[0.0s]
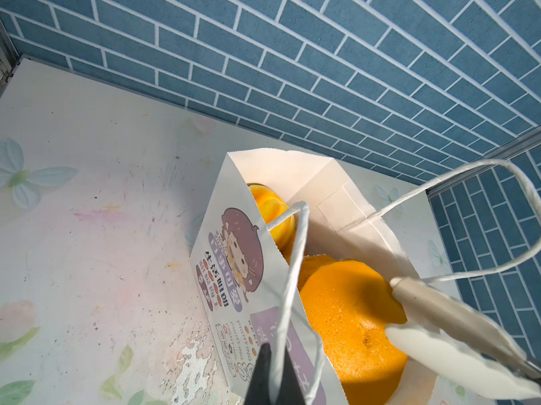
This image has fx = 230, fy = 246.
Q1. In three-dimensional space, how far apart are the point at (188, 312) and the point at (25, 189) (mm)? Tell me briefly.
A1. Best guess: 299 millimetres.

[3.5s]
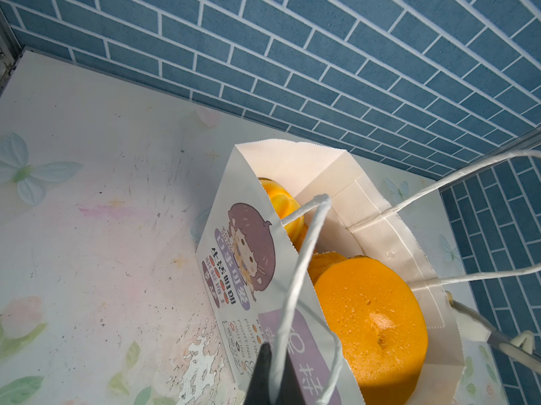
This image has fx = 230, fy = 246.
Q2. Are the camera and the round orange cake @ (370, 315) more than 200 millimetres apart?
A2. Nope.

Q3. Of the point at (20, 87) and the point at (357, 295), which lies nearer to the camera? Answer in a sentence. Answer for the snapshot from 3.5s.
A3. It's the point at (357, 295).

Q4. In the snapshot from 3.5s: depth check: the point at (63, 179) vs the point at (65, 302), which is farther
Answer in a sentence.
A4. The point at (63, 179), it's more distant.

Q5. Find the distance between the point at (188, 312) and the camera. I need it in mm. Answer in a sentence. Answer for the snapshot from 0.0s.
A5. The point at (188, 312) sits about 363 millimetres away.

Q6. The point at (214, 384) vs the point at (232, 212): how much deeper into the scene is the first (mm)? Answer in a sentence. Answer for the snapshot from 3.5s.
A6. It's 152 millimetres deeper.

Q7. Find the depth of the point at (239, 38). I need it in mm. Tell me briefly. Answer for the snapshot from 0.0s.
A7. 439 millimetres or so.

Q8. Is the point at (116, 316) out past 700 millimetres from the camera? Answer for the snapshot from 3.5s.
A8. Nope.

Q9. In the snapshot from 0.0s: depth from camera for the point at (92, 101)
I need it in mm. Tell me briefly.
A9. About 453 millimetres from the camera.

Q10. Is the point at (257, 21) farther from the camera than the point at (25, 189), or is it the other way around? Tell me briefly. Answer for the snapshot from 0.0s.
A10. Probably the point at (257, 21).

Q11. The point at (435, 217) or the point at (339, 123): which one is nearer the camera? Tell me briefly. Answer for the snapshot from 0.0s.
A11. Should be the point at (339, 123).

